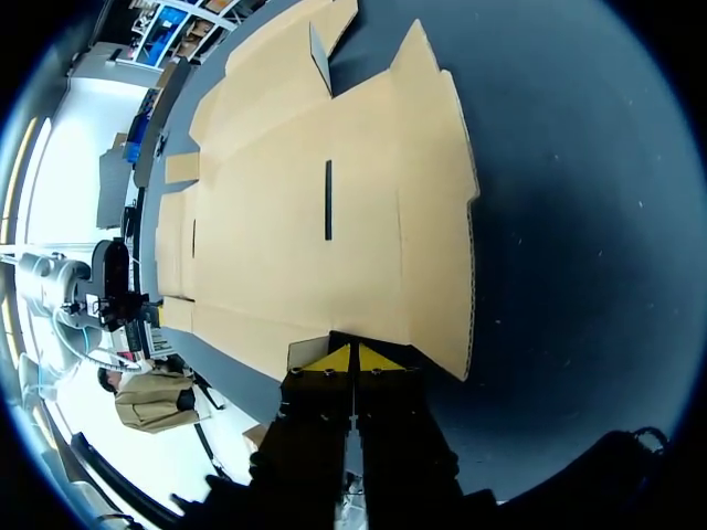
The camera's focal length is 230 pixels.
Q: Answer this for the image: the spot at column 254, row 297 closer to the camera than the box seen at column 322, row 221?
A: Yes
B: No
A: B
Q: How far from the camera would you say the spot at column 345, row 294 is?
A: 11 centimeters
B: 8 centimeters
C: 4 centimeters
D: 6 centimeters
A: A
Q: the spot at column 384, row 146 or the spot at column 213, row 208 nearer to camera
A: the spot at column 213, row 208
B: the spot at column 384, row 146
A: B
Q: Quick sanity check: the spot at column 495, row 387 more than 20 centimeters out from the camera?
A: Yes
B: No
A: B
